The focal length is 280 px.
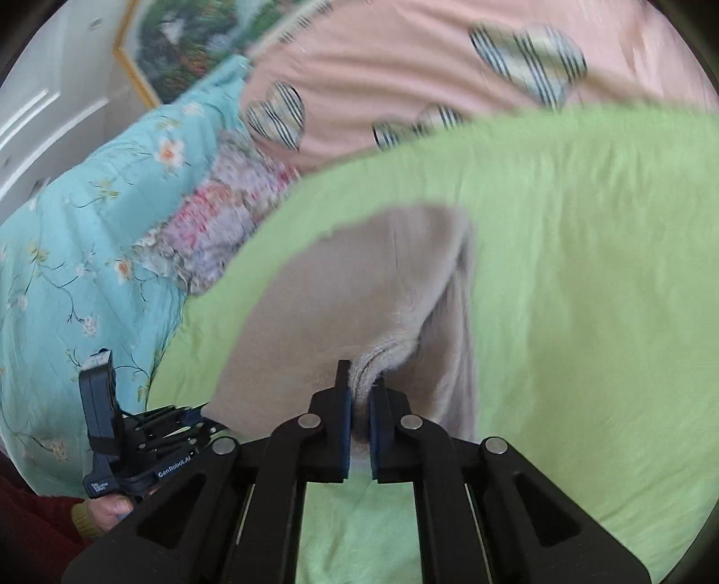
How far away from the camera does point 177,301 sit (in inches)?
22.93

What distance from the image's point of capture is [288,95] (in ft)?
1.73

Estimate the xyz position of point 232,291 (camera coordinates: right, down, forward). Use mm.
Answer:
(-251, -9, 523)

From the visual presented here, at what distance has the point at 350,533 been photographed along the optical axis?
0.482 feet

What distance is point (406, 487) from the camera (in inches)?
6.18

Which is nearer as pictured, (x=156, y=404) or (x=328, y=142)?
(x=156, y=404)

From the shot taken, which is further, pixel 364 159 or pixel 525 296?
pixel 364 159

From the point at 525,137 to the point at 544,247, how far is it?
0.811 ft

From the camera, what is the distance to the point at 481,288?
245mm

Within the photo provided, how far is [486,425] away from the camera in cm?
16.1

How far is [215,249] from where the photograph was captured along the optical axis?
0.62m

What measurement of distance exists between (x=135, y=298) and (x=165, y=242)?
6.13 inches

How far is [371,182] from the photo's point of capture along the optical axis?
1.619 ft

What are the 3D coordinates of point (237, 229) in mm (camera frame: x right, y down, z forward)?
(-304, -171, 651)

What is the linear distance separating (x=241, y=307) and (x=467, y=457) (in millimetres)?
454

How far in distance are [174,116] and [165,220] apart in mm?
321

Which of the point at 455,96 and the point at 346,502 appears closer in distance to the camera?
the point at 346,502

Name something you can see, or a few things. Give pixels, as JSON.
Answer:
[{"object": "blue flowered quilt", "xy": [67, 247]}, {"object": "white door", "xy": [35, 112]}, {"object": "garment", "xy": [337, 292]}]
